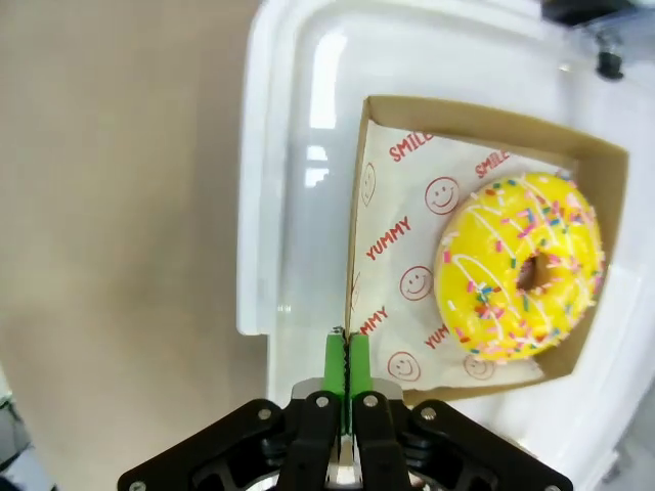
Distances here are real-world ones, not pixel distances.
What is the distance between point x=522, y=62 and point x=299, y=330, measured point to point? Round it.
0.18 m
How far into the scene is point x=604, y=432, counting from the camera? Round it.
0.22 m
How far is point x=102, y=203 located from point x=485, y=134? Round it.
0.21 m
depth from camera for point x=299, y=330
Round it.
0.19 m
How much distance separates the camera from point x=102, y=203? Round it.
0.18 m
